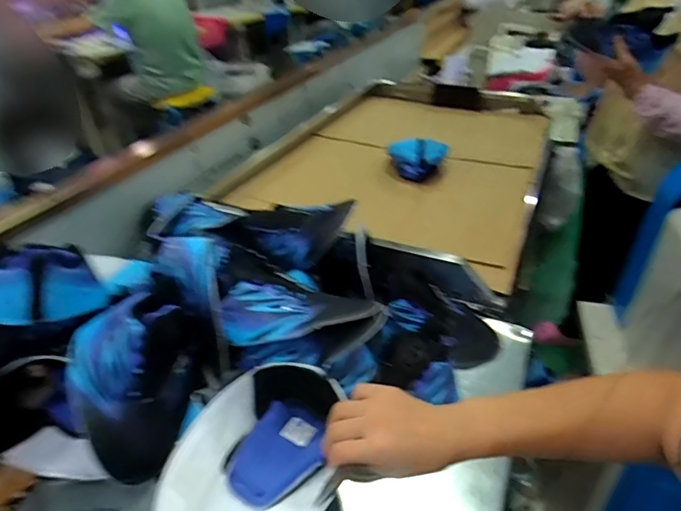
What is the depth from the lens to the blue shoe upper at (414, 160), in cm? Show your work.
Edges: (387, 150), (449, 150)
True size parallel to the image plane ≈ 14.7 cm
Size in pixels = 449 - 387 = 62 px
Focal length ≈ 470 px
Depth = focal length · true size / size in pixels = 470 · 14.7 / 62 = 111.4 cm
